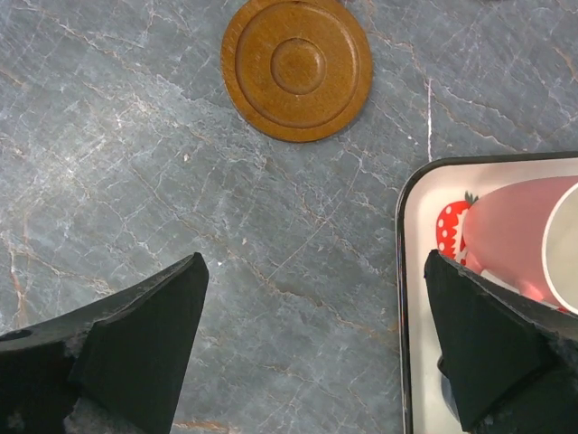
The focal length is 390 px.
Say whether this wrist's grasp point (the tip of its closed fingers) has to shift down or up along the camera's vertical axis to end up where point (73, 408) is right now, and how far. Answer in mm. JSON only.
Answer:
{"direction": "down", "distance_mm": 17}

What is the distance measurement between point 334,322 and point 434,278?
181 mm

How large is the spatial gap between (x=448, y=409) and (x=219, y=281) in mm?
217

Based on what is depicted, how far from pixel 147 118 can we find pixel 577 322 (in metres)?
0.275

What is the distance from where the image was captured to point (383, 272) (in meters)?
0.306

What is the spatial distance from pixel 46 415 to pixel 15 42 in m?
0.289

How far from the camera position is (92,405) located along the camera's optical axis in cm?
7.8

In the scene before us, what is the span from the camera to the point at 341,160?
0.976ft

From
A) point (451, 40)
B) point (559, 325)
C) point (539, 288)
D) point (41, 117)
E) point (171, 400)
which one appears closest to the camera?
point (559, 325)

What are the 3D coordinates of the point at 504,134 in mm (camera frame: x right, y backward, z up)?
(179, -310, 69)

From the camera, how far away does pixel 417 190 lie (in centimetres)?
28.9

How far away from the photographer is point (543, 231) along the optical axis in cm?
20.4

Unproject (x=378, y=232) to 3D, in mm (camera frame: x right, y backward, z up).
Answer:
(71, -303, -12)

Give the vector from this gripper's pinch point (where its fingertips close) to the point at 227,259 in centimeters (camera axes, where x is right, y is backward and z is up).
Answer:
(-5.5, -14.4, -1.4)

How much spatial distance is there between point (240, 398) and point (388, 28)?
0.306 m

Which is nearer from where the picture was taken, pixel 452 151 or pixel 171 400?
pixel 171 400

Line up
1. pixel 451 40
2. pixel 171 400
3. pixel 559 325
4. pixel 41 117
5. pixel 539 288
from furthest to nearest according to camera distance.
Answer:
pixel 451 40
pixel 41 117
pixel 539 288
pixel 171 400
pixel 559 325

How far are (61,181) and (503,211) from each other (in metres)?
0.300

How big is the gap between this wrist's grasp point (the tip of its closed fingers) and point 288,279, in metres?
0.153

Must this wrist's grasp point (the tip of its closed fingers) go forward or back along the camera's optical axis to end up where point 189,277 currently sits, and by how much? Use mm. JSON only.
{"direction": "back", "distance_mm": 18}

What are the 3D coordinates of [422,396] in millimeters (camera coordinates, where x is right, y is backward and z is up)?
(110, -311, -147)

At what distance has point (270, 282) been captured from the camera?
29.7 centimetres

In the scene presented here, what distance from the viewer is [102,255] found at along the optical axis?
0.933ft

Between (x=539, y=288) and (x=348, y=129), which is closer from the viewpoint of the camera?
(x=539, y=288)

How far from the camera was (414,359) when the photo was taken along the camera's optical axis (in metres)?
0.306

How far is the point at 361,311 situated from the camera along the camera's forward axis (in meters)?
0.306
